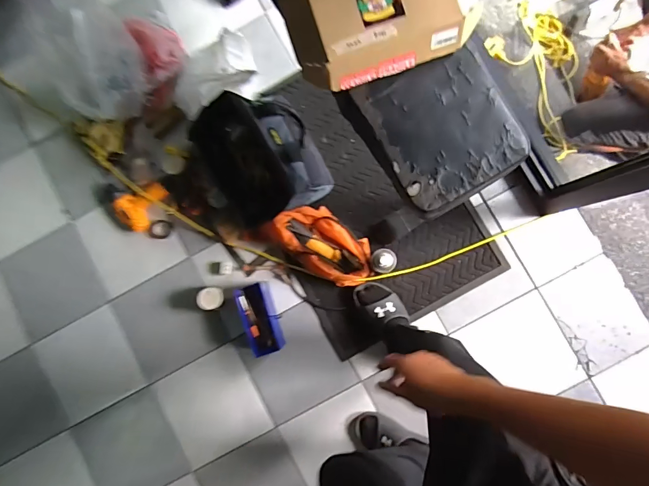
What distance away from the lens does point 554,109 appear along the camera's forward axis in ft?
4.43

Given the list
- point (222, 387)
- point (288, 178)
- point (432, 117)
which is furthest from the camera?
point (222, 387)

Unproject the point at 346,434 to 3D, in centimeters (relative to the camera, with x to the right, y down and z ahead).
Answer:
(6.7, 58.2, 116.2)

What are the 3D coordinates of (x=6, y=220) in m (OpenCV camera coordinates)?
(-1.035, -0.072, 1.246)

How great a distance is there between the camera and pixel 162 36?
1.20 m

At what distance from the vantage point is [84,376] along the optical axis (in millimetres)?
1256

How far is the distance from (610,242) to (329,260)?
3.368 feet

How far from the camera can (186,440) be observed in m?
1.23

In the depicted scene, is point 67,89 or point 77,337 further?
point 77,337

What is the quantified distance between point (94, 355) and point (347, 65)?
1196 mm

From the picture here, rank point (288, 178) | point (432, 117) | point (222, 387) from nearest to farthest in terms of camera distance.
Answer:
1. point (432, 117)
2. point (288, 178)
3. point (222, 387)

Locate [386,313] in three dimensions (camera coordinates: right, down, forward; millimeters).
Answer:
(179, 205, 1110)

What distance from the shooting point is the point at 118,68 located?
45.37 inches

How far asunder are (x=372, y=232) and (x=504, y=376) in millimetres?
590

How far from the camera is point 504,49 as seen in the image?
4.530ft

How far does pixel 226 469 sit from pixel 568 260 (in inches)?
47.82

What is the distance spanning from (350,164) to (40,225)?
101.2 cm

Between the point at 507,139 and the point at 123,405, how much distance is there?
4.429ft

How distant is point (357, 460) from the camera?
73.8cm

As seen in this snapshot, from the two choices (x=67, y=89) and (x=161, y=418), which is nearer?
(x=67, y=89)

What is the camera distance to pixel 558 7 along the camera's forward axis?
147.2 cm

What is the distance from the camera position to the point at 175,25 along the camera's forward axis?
4.253 feet
